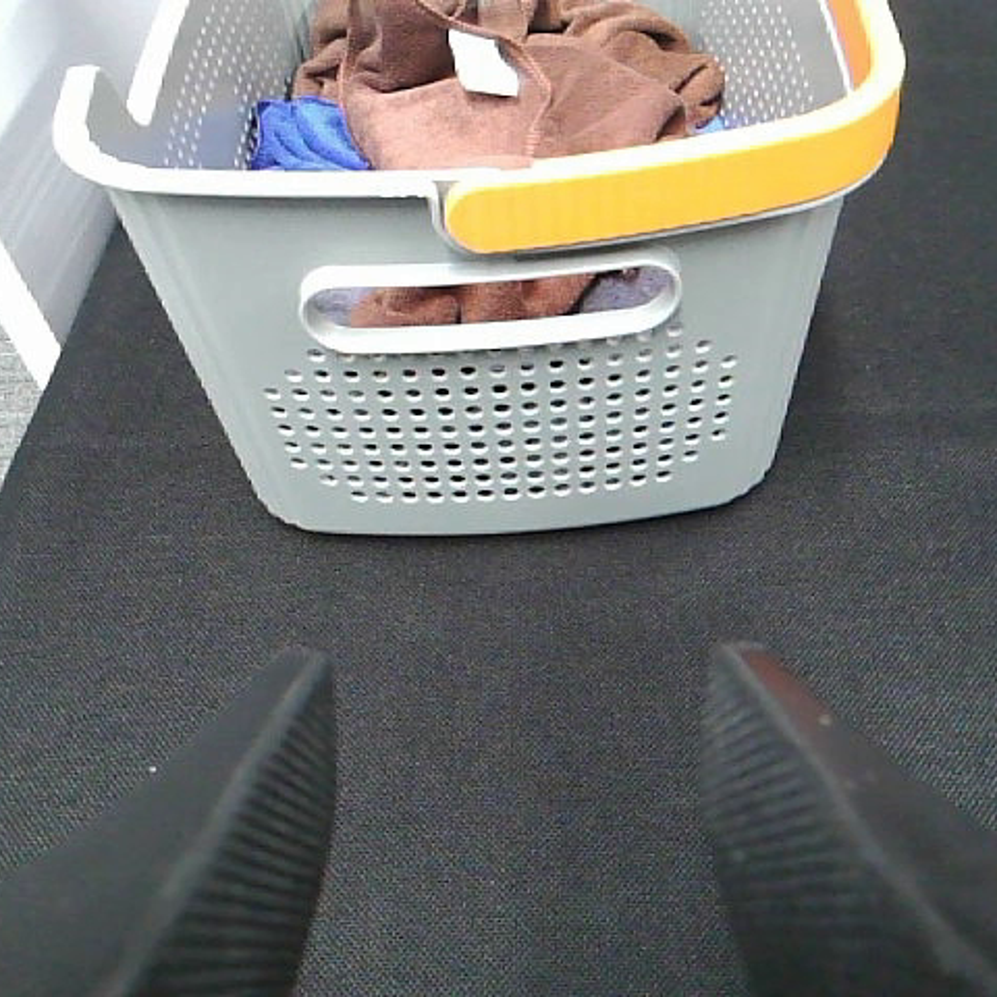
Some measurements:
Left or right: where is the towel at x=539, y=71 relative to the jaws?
Right
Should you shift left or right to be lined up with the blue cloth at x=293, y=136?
Left
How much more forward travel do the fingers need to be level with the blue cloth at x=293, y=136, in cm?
42 cm
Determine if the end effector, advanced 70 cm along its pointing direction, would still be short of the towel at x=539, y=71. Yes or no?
No
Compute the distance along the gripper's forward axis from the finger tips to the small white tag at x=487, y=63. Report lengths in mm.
398 mm
